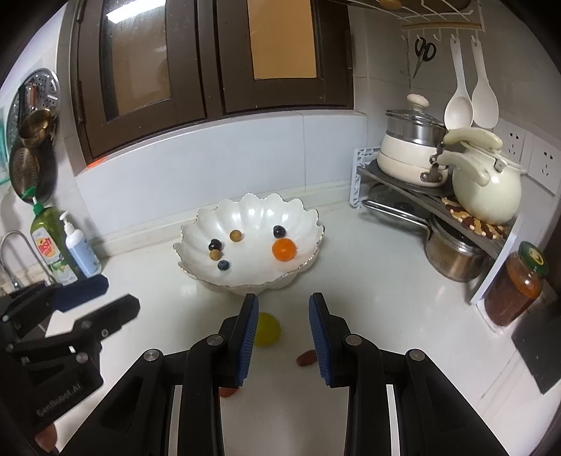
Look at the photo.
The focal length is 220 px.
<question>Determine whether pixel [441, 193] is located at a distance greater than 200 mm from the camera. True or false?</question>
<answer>true</answer>
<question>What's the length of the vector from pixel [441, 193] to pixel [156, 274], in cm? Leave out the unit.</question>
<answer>62.6</answer>
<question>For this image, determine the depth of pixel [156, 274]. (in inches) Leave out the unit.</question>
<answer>16.3</answer>
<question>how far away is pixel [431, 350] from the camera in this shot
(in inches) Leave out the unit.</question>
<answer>9.5</answer>
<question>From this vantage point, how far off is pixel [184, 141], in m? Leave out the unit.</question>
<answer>0.401</answer>
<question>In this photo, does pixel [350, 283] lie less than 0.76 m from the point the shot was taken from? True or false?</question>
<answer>true</answer>
